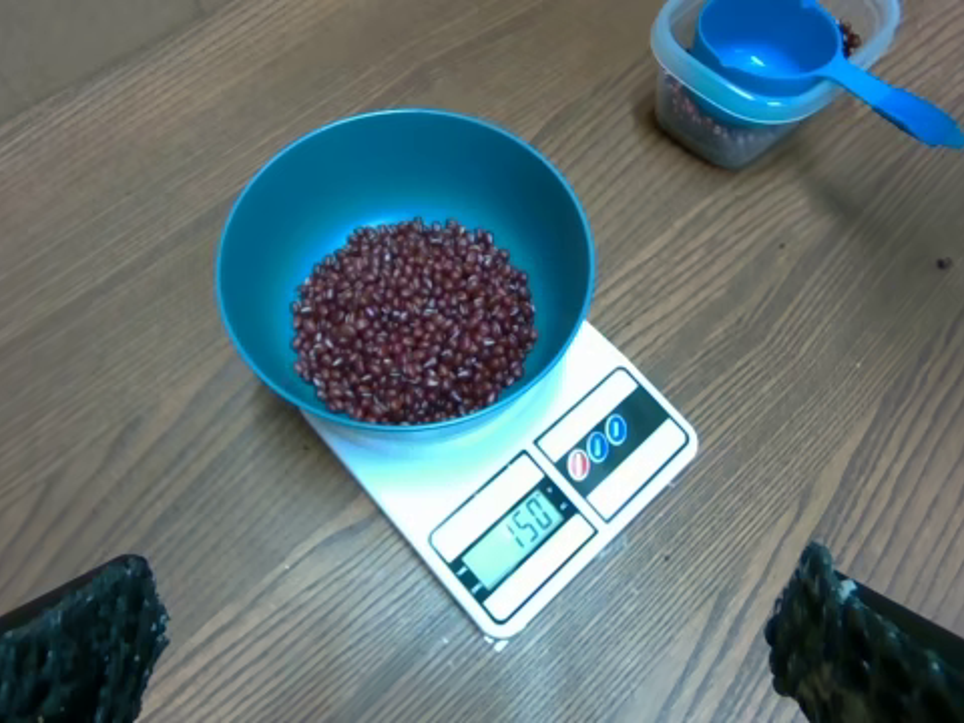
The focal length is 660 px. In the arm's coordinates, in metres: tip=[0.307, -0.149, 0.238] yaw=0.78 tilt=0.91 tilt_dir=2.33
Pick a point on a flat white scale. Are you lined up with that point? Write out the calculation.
Flat white scale: pixel (541, 515)
Spot straight below the gripper: (465, 656)
Error right in the image ≈ 0.037 m
Error up in the image ≈ 0.065 m
Image right, in the arm's axes = (cos(yaw), sin(yaw)) = (cos(0.78), sin(0.78)) = (0.711, 0.703)
Image up, in the arm's axes = (-sin(yaw), cos(yaw)) = (-0.703, 0.711)
Move = error right × image right + error up × image up = 0.037 × (0.711, 0.703) + 0.065 × (-0.703, 0.711) = (-0.019, 0.072) m
Goal = tip + move = (0.307, -0.149) + (-0.019, 0.072) = (0.288, -0.077) m
Length of the move = √((-0.019)² + 0.072²) = 0.074 m
Lined up (within 0.02 m)? 0.074 ≥ 0.02, so no
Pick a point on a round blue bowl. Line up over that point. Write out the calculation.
Round blue bowl: pixel (286, 201)
Spot straight below the gripper: (465, 656)
Error right in the image ≈ -0.093 m
Error up in the image ≈ 0.203 m
Image right, in the arm's axes = (cos(yaw), sin(yaw)) = (cos(0.78), sin(0.78)) = (0.711, 0.703)
Image up, in the arm's axes = (-sin(yaw), cos(yaw)) = (-0.703, 0.711)
Move = error right × image right + error up × image up = -0.093 × (0.711, 0.703) + 0.203 × (-0.703, 0.711) = (-0.209, 0.079) m
Goal = tip + move = (0.307, -0.149) + (-0.209, 0.079) = (0.098, -0.070) m
Length of the move = √((-0.209)² + 0.079²) = 0.223 m
Lined up before the move (within 0.02 m)? 0.223 ≥ 0.02, so no
